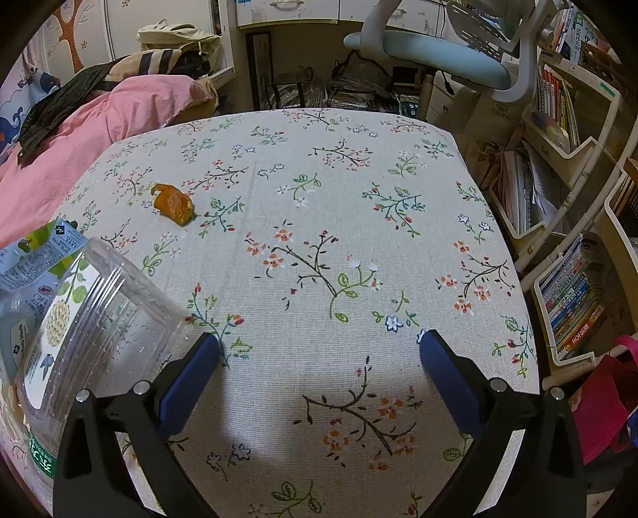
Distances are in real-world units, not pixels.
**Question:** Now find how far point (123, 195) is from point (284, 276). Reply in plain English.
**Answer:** My estimate is 199 mm.

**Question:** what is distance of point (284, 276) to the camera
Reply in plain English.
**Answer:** Roughly 132 mm from the viewpoint.

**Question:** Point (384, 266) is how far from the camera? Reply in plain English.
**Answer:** Around 135 mm.

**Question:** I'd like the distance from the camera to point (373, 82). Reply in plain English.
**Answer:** Somewhere near 1076 mm.

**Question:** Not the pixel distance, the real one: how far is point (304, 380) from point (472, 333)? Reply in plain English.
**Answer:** I'd say 90 mm.

